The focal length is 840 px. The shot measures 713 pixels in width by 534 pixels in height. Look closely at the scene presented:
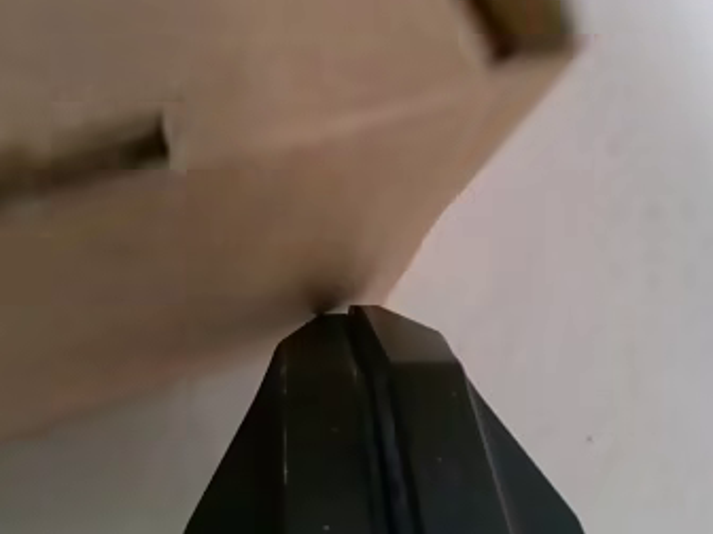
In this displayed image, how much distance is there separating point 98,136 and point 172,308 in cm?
2.3

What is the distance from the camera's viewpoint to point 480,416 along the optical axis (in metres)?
0.07

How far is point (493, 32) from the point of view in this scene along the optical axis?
0.08 m

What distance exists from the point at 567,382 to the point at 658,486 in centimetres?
1.9

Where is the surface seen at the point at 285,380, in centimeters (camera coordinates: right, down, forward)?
(-0.6, 0.9, 7.0)

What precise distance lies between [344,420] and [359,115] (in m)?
0.02

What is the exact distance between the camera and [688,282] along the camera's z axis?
13.6cm

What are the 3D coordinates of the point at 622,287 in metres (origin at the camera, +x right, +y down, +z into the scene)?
(0.041, 0.003, 0.133)

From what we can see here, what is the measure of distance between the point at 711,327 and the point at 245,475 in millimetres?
94

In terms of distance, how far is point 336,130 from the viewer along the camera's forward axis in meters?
0.06

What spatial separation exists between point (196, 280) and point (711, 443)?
8.8cm

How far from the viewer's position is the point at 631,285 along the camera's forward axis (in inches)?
5.25

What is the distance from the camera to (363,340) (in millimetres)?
75

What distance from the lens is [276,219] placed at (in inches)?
2.76

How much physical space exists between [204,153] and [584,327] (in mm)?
85

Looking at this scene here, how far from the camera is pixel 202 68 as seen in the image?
6.1 centimetres

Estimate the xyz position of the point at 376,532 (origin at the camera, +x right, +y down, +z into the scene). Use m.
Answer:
(0.001, 0.019, 0.060)

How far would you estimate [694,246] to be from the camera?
0.454 ft
